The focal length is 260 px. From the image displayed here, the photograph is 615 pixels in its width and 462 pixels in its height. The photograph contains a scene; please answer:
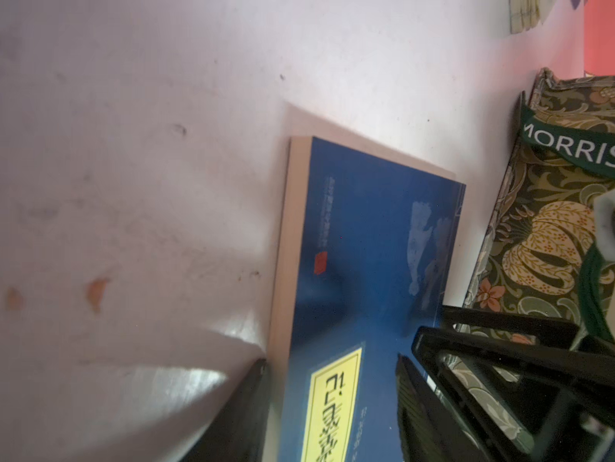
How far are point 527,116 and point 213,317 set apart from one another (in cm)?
28.9

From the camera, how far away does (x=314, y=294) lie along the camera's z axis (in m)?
0.096

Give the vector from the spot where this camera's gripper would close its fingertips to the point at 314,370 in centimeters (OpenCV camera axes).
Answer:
(-0.6, 0.3, 0.8)

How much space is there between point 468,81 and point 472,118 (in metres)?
0.024

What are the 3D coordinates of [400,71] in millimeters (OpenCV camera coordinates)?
(41, -66, 109)

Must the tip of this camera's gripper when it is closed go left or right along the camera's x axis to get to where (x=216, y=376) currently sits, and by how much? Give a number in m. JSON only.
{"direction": "left", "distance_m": 0.038}

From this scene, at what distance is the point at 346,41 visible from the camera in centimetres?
8.9

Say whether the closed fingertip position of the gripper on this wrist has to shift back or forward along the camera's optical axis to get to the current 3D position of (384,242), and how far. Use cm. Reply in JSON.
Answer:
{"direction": "forward", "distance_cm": 2.1}

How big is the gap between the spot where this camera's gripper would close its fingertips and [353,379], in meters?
0.033

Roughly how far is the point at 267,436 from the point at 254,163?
9.2 centimetres

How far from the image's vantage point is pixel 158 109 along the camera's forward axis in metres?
0.063

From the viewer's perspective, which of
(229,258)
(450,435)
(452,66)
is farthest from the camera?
(452,66)

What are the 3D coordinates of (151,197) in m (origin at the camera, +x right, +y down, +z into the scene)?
(-0.038, -0.008, 0.067)

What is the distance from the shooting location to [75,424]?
6.8 centimetres

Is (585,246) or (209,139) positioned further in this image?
(585,246)

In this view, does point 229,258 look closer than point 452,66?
Yes

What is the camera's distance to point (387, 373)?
0.141 metres

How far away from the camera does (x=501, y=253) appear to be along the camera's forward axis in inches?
8.74

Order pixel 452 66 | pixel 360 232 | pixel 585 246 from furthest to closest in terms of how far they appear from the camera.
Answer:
pixel 585 246, pixel 452 66, pixel 360 232

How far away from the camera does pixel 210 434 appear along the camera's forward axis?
6.5cm

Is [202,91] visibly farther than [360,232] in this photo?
No

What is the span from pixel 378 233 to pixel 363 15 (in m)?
0.078

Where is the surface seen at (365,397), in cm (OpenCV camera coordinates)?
(3.0, 7.9, 13.0)

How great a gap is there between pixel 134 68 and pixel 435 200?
139 millimetres

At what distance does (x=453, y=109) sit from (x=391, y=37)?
6.7 cm

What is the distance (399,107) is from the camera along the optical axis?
11.3 centimetres

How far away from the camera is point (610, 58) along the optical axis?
0.382 m
